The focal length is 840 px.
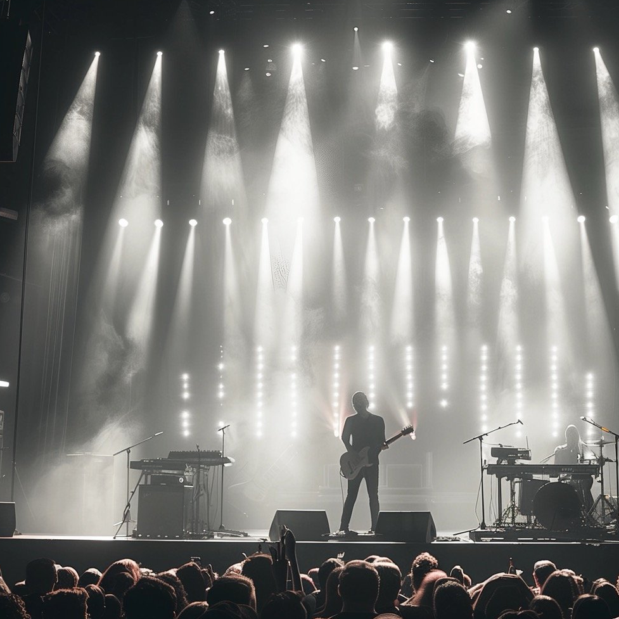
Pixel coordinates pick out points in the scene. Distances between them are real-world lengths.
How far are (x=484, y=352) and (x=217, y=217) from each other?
5.61 metres

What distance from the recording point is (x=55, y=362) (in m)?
13.9

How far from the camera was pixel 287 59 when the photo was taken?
1423 centimetres

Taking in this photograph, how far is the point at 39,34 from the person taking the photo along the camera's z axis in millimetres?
12669

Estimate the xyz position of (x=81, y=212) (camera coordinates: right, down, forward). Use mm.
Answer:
(-3743, -1594, 14047)

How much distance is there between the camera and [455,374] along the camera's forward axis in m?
16.1

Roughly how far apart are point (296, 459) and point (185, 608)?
1315 cm

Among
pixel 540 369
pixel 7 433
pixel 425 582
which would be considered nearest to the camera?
pixel 425 582

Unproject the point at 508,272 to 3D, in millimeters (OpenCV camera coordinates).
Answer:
(3755, -705, 15797)

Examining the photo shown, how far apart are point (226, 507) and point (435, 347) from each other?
4890 mm

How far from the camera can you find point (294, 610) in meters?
2.95

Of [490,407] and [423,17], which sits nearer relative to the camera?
[423,17]

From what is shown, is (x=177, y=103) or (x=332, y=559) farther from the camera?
(x=177, y=103)

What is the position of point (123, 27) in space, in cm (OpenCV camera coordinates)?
(-291, -442, 1335)

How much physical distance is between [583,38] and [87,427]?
34.2 ft

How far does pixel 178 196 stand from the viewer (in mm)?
15355

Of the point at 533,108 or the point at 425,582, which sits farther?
the point at 533,108

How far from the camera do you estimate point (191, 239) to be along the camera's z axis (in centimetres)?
1580

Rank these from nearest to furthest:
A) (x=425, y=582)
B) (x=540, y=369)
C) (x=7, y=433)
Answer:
(x=425, y=582) < (x=7, y=433) < (x=540, y=369)

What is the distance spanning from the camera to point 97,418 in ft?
48.5

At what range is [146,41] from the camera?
536 inches

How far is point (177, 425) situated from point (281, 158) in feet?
17.2

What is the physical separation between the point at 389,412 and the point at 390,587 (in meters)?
12.1
